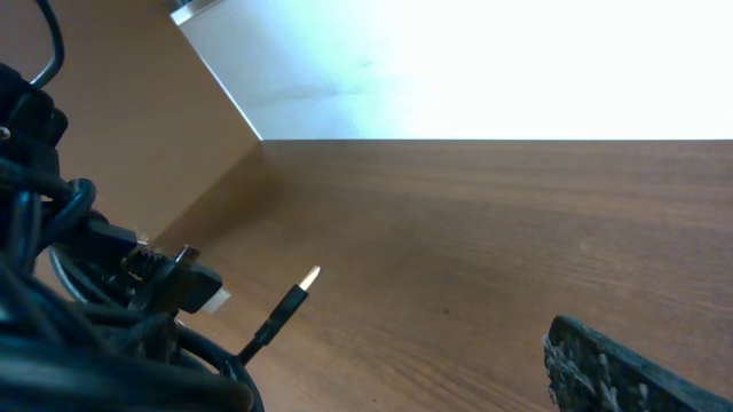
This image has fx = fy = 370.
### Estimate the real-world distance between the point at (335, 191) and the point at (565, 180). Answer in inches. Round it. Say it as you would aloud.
sixteen inches

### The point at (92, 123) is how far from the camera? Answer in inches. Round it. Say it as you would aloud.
thirty-two inches

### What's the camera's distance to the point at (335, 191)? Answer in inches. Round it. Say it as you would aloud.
twenty-nine inches

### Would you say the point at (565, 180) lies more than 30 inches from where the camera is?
no

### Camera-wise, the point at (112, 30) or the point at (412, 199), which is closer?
the point at (412, 199)

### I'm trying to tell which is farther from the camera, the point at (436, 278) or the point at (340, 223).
the point at (340, 223)

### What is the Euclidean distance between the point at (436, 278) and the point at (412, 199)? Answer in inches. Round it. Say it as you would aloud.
seven inches

